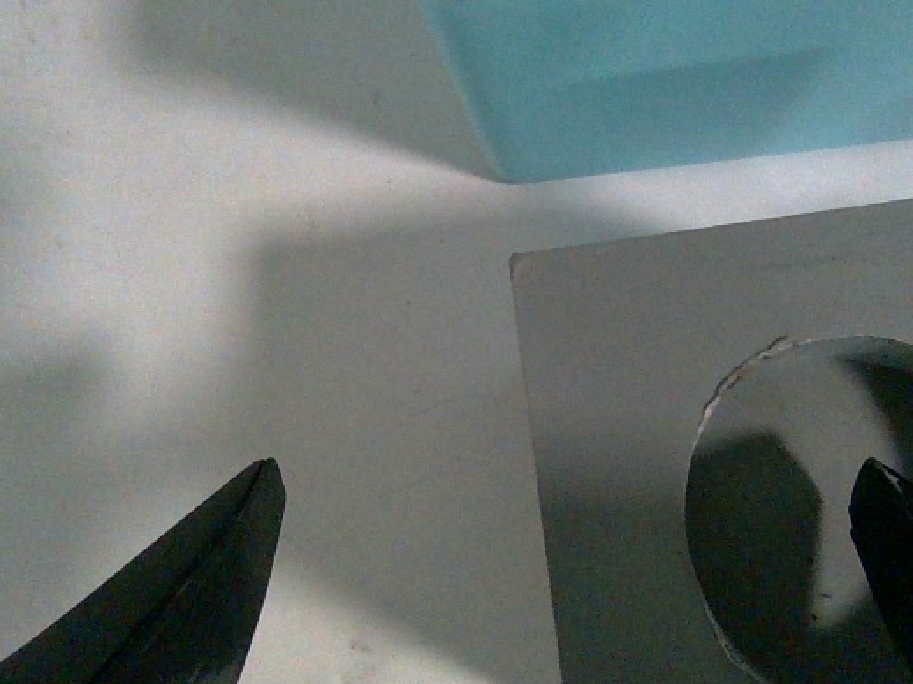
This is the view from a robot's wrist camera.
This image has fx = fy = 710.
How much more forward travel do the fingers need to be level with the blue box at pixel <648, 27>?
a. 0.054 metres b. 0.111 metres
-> a
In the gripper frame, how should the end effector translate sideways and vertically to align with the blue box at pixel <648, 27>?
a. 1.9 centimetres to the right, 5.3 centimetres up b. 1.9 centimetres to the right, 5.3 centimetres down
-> a
